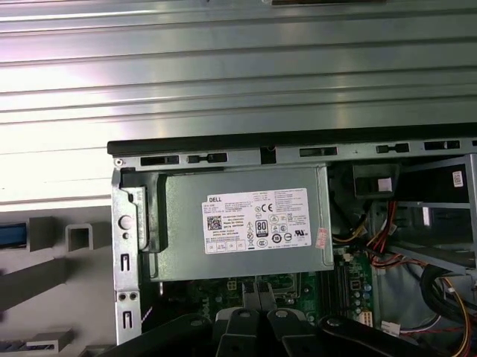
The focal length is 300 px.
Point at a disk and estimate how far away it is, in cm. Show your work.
Pixel: (11, 234)
Edge pixels: (13, 224), (13, 246)
Apparent size = 246 - 224 = 22 px
Physical size ≈ 2.3 cm
Distance from the camera = focal length · physical size / apparent size = 300 · 2.3 / 22 = 31.4 cm
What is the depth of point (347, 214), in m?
0.367
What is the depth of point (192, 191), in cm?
21.4
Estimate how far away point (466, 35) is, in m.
0.395
